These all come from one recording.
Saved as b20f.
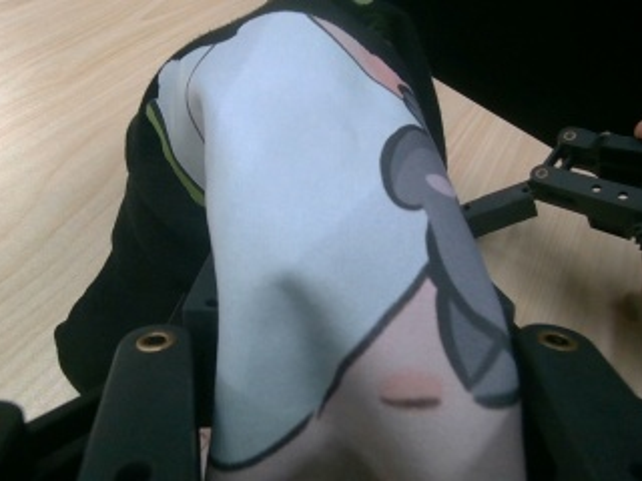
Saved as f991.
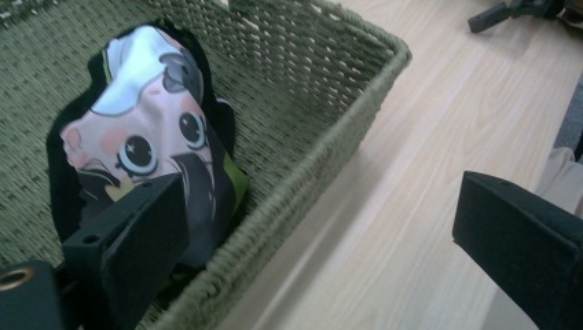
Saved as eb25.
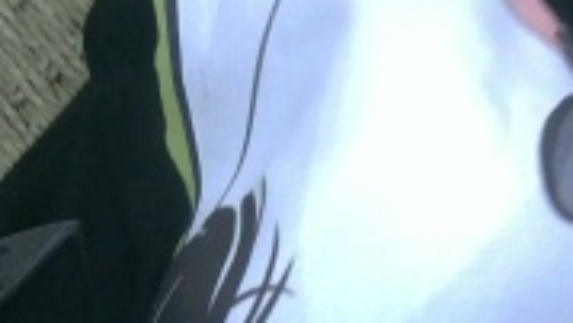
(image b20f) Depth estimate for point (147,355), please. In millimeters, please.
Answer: around 68 mm
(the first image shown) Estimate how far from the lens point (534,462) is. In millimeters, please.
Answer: around 65 mm
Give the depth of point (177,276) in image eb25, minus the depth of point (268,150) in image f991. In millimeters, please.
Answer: -190 mm
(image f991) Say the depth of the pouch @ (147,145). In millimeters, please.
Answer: around 181 mm
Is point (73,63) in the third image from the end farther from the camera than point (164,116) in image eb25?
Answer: yes
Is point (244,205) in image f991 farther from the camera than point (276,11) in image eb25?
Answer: yes
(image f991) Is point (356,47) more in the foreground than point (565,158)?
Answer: yes
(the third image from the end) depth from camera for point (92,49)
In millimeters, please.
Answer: around 242 mm
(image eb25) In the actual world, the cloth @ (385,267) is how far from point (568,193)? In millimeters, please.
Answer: around 22 mm
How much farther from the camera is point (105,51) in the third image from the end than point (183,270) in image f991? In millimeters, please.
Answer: 77 mm
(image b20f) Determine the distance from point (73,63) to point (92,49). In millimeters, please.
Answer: around 17 mm
